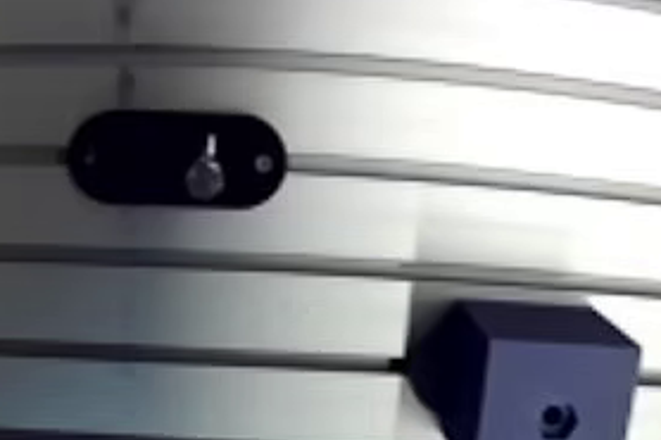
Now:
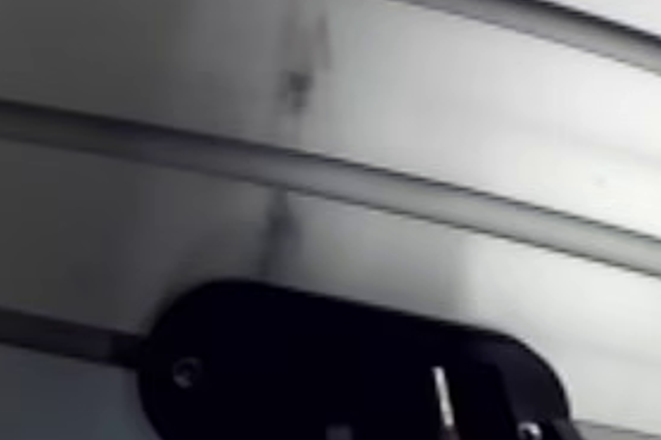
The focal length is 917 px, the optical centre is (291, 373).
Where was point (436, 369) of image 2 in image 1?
[210, 136]
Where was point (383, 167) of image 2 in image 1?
[171, 44]
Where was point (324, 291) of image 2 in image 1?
[153, 108]
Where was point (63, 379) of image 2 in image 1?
[35, 174]
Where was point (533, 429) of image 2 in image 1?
[266, 158]
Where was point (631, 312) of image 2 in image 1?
[314, 92]
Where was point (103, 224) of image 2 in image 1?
[43, 96]
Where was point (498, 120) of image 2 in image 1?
[224, 10]
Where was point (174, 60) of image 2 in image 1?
[64, 13]
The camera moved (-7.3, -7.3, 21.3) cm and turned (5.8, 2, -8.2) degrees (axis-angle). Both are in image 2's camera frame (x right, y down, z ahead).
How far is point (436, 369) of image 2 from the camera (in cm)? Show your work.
Same point in image 1: (210, 136)
Lens distortion: too large to triangulate
Estimated depth ≈ 20.6 cm
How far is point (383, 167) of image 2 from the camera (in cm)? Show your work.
Same point in image 1: (171, 44)
Lens distortion: too large to triangulate
Estimated depth ≈ 20.8 cm
